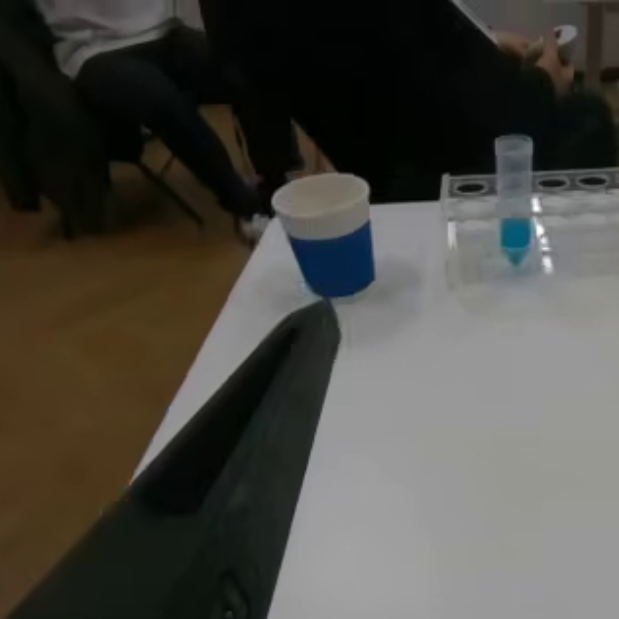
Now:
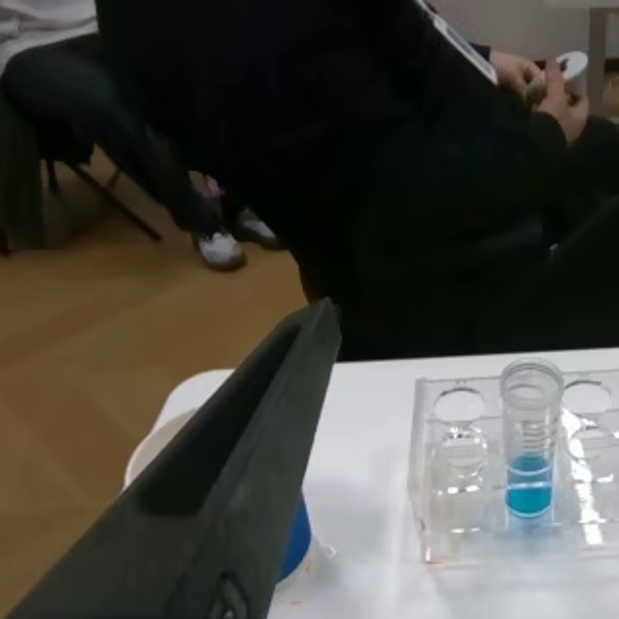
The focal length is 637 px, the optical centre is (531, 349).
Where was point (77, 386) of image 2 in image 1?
[138, 338]
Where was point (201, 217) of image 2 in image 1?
[242, 199]
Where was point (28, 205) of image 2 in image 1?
[92, 191]
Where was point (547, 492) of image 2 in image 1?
[526, 227]
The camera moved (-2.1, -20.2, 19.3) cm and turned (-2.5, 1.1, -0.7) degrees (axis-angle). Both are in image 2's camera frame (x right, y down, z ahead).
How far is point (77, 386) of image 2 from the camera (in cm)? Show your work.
Match in image 1: (138, 338)
Lens distortion: small
With the camera's turn undone = (138, 338) rotated by (2.5, -1.1, 0.7) degrees = (120, 305)
Parallax in y = 305 - 386 = -81 px
Pixels from centre = 305 - 349 = -44 px
Depth = (focal length · move down - pixels from centre · move ahead) / parallax = (637 · (-20.2) - (-44) · 19.3) / (-81) = (-12867.4 - (-849.2)) / (-81) = -12018.2 / (-81) = 148.4 cm
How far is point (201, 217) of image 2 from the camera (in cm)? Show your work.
Match in image 1: (242, 199)
Lens distortion: small
With the camera's turn undone = (242, 199) rotated by (2.5, -1.1, 0.7) degrees = (226, 164)
Parallax in y = 164 - 217 = -53 px
Pixels from centre = 164 - 349 = -185 px
Depth = (focal length · move down - pixels from centre · move ahead) / parallax = (637 · (-20.2) - (-185) · 19.3) / (-53) = (-12867.4 - (-3570.5)) / (-53) = -9296.9 / (-53) = 175.4 cm
